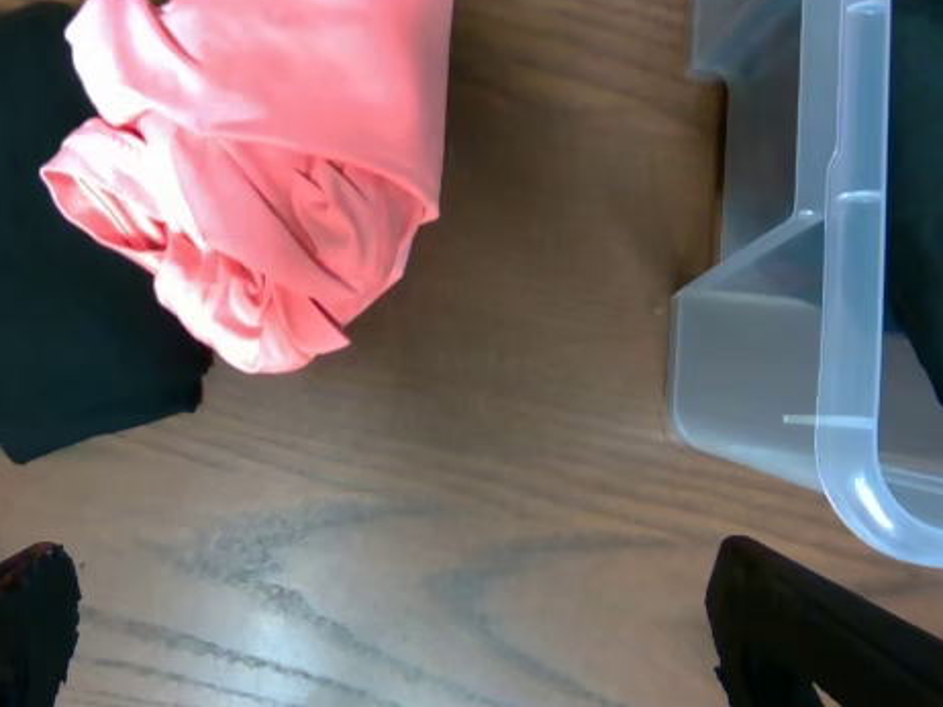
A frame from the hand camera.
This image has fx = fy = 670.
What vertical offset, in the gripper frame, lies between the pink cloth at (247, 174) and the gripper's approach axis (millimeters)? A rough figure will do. 19 up
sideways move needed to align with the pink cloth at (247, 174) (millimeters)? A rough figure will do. 48 to the left
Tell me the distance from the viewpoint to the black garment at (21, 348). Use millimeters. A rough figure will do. 250
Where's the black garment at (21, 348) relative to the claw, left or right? left
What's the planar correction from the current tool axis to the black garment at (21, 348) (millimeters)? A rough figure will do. 135 to the left, then 41 down
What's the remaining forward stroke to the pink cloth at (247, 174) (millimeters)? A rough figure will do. 178
